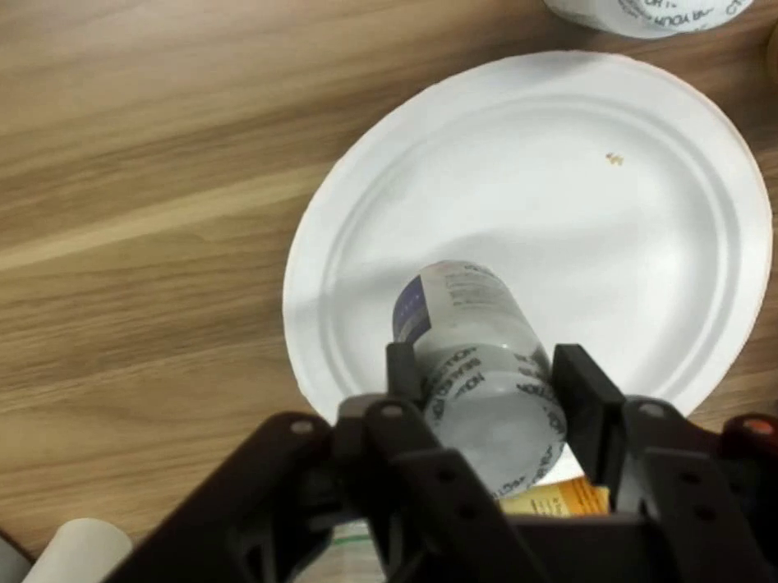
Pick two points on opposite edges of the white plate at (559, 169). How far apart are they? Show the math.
Physical span ≈ 20.4 cm
Edges: (294, 238), (771, 229)
Apparent span = √((771 − 294)² + (238 − 229)²) = 477 px
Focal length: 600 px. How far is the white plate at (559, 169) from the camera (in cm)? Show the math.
Distance = focal length × physical span / apparent span = 600 × 20.4 / 477 = 25.7 cm
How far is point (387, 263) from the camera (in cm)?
27.6
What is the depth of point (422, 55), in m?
0.241
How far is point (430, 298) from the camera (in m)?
0.192
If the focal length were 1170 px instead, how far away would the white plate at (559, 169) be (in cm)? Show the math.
Distance = focal length × physical span / apparent span = 1170 × 20.4 / 477 = 50.0 cm
